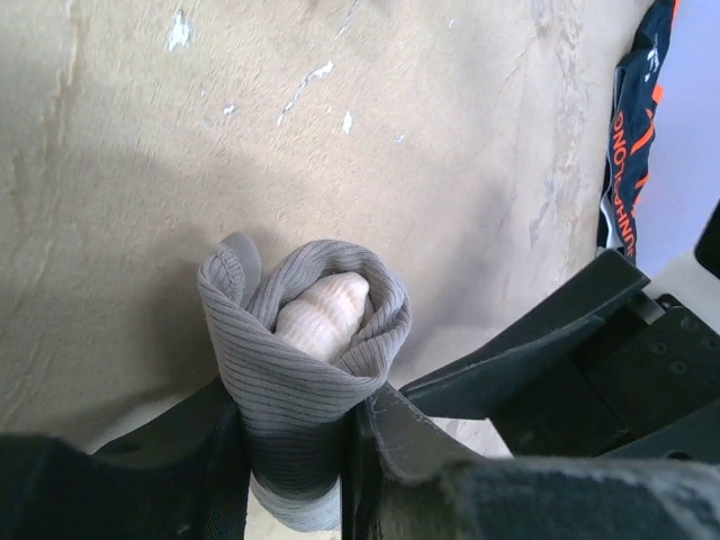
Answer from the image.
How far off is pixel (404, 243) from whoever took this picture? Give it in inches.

9.0in

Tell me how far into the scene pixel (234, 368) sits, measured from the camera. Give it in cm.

9.4cm

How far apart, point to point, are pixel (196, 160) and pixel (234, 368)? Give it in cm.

6.1cm

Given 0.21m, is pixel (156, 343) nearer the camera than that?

yes

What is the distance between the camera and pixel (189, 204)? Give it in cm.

12.9cm

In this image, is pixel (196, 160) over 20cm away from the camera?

no

